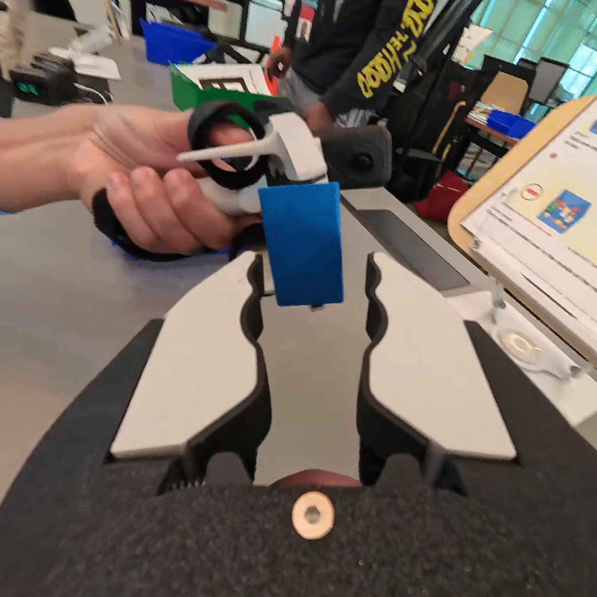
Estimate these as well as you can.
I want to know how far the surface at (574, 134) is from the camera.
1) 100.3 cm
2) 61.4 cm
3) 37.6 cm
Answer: 3
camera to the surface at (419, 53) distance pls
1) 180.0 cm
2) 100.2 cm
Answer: 2
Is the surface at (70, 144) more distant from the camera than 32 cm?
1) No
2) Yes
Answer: 1
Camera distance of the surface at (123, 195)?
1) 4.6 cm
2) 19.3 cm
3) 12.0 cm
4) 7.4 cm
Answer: 2
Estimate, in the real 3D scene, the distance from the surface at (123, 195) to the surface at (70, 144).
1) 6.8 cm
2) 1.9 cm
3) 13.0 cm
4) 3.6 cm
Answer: 1
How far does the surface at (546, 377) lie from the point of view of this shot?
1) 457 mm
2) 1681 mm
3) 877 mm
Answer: 1
